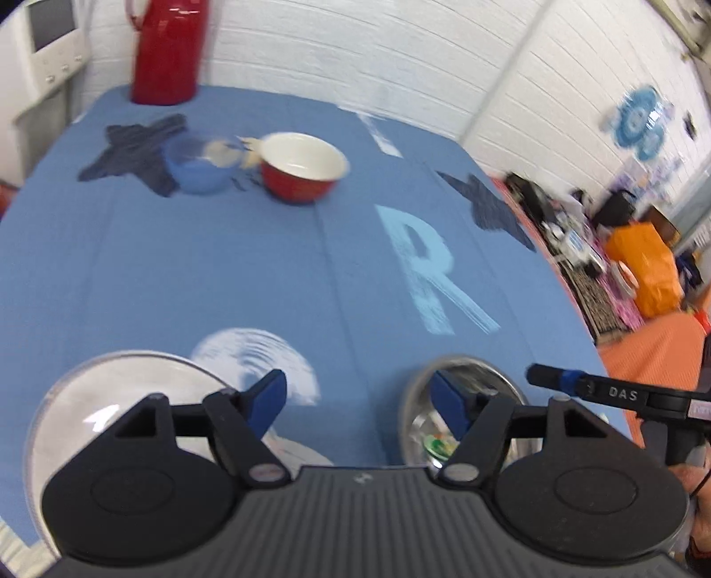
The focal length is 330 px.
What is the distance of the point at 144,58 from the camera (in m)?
0.352

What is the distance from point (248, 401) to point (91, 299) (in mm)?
232

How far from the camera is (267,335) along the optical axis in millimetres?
272

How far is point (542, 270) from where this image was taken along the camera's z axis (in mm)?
549

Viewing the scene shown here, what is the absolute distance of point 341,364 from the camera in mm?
284

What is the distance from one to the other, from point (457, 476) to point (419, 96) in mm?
825

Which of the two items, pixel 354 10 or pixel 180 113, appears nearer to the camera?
pixel 180 113

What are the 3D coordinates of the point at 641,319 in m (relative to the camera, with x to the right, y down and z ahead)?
(1.015, 0.088, 0.915)

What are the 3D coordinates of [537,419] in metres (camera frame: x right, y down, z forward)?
(0.051, 0.037, 0.085)

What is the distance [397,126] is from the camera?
70.8 centimetres

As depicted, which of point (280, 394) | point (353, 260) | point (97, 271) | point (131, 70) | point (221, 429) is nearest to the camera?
point (221, 429)

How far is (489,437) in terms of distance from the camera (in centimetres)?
7.3

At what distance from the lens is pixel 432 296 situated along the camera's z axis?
0.383 metres

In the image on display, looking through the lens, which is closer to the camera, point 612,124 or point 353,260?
point 353,260

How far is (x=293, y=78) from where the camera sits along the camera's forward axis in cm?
58.6

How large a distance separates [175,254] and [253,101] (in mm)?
425

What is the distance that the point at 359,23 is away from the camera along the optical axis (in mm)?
510

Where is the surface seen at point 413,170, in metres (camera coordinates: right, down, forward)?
(0.086, -0.227, 0.575)

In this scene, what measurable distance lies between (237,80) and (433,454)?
731 mm

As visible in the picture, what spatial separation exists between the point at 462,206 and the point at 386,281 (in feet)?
0.938

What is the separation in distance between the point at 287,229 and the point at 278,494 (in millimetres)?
334

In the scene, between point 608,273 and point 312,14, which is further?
point 608,273

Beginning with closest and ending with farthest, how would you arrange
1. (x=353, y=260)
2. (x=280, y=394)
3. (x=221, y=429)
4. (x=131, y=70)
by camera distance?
(x=221, y=429) → (x=280, y=394) → (x=353, y=260) → (x=131, y=70)
